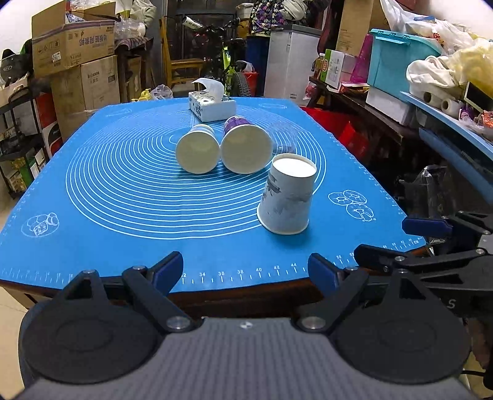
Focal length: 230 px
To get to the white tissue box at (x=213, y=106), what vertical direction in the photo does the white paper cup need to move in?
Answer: up
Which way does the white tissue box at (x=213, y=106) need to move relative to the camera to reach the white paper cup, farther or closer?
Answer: closer
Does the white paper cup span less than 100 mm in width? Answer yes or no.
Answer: yes
